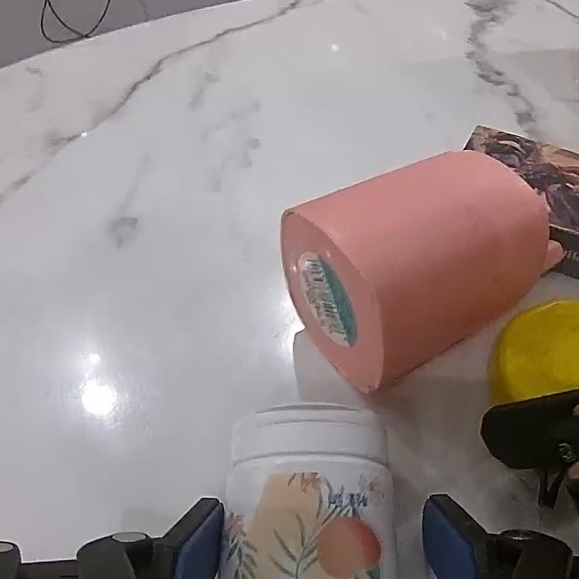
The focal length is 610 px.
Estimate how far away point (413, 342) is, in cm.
16.7
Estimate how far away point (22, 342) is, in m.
0.215
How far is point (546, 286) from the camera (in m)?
0.218
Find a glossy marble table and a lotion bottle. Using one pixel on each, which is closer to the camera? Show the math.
Glossy marble table: pixel (11, 246), depth ≈ 25.1 cm
Lotion bottle: pixel (305, 540), depth ≈ 13.3 cm
Compare the depths: 13.3 < 25.1
Closer to the camera: lotion bottle
